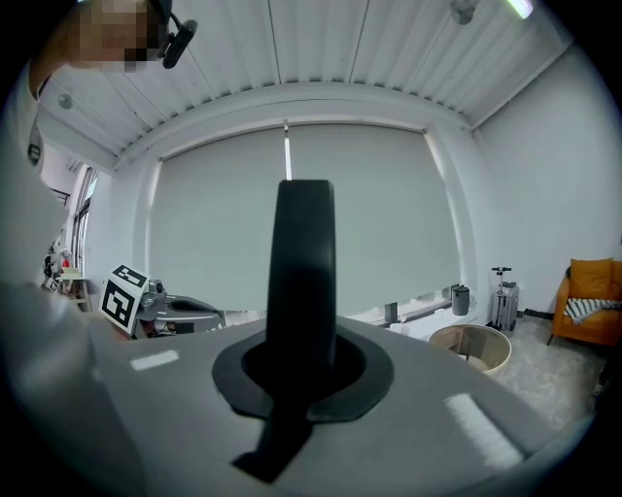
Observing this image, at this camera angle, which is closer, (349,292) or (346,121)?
(349,292)

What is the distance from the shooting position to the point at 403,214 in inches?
48.57

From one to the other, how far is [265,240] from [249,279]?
36.1 centimetres

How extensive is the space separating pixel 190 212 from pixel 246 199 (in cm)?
63.0

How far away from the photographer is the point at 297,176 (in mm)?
1259

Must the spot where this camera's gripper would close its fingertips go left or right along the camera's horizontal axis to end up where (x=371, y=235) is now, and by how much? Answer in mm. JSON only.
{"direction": "right", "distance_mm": 542}

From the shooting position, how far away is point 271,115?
1.203m

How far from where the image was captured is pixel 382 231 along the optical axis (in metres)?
1.215

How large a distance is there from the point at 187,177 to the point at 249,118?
0.925 meters

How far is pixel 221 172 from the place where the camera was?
1260mm

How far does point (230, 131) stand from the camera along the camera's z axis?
49.31 inches

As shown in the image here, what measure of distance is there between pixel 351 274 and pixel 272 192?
98.1 centimetres

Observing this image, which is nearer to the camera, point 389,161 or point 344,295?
point 344,295

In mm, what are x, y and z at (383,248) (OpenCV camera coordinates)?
(642, 48, 1202)

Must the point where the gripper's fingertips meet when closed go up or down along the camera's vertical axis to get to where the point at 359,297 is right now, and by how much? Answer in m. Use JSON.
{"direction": "down", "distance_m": 0.413}

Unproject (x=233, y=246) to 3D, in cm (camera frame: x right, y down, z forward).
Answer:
(-66.6, 3.1, 119.3)

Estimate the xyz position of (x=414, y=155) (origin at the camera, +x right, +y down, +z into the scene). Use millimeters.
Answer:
(1181, -984, 1305)

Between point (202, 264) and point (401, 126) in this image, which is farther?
point (401, 126)

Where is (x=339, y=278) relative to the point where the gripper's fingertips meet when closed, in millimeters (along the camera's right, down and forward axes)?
(252, 242, 1072)

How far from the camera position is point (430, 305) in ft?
4.476

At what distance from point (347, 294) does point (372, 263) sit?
0.341 metres

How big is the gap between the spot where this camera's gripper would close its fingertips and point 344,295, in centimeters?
116.3

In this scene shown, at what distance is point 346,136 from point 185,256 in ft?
6.689

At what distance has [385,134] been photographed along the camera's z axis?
132.3 cm

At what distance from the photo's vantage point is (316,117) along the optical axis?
1.266 m
